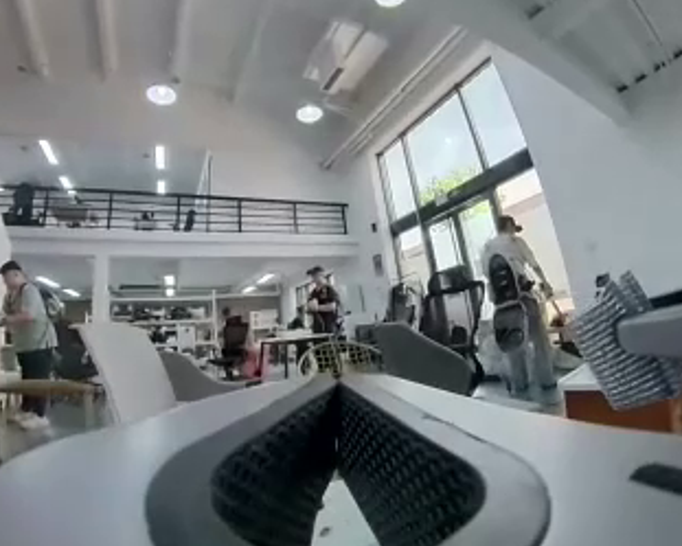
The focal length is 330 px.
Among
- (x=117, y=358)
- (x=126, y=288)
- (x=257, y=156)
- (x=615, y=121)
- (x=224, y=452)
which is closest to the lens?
(x=224, y=452)

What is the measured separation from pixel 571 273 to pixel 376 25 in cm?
401.8

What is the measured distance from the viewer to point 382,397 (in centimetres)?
9.6

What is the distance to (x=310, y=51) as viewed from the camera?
13.426ft

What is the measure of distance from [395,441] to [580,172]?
391.8 centimetres

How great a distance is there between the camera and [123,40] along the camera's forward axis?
11.132 ft

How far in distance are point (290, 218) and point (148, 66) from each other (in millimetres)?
3510

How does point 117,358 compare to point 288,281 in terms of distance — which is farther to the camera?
point 288,281

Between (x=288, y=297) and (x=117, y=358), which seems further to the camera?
(x=288, y=297)

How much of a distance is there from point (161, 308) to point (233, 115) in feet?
11.603

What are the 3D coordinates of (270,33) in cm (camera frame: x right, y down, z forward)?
(-96.7, -325.5, 373.4)

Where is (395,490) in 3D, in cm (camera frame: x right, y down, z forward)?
(1.5, 6.1, 8.6)

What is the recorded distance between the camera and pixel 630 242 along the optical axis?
264.3 cm

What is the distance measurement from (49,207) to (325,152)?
507.3cm

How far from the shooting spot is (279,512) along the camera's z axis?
0.086 m

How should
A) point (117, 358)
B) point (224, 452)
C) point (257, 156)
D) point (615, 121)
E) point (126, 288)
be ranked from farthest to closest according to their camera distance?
point (257, 156) > point (126, 288) > point (615, 121) > point (117, 358) > point (224, 452)

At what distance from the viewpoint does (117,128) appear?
4.307 metres

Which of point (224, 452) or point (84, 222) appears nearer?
point (224, 452)

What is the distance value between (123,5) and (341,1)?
2912 millimetres

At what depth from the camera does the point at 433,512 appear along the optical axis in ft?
0.245

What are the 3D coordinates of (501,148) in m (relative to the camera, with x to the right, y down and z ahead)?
(2.111, -1.569, 3.868)

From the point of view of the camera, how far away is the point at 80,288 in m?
4.264

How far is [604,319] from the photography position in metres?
0.210
